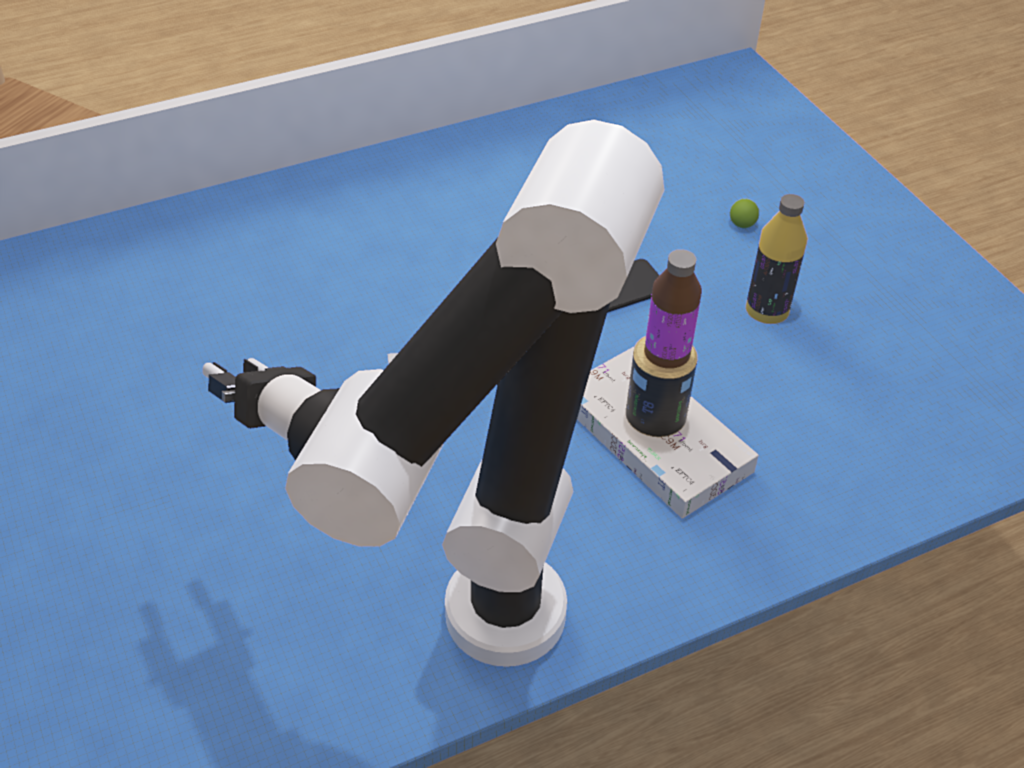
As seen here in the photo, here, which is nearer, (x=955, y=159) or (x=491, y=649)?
(x=491, y=649)

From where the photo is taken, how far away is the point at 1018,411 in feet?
5.213

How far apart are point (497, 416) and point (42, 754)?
1.903 feet

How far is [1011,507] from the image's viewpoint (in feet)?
4.892

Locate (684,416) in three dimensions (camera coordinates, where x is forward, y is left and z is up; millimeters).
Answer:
(1492, -204, -38)

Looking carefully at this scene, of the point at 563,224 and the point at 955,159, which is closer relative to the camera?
the point at 563,224

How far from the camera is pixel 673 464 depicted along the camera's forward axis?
147.3 centimetres

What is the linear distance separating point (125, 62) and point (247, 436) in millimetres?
2051

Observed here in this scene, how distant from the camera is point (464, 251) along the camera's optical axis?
1.776 meters

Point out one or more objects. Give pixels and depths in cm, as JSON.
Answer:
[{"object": "can", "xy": [658, 394], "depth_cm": 144.3}, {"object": "ball", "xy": [744, 213], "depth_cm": 179.4}]

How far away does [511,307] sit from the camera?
0.935 metres

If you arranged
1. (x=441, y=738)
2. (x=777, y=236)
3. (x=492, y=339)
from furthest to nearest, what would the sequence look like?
(x=777, y=236)
(x=441, y=738)
(x=492, y=339)

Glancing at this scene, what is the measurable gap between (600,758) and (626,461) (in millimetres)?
660

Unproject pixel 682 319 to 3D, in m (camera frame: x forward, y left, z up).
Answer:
(1.371, -0.186, 0.070)

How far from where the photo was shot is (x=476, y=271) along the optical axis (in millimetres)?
950

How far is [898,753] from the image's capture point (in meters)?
1.969

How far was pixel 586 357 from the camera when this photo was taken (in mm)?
1018

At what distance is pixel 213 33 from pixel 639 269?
2.032 metres
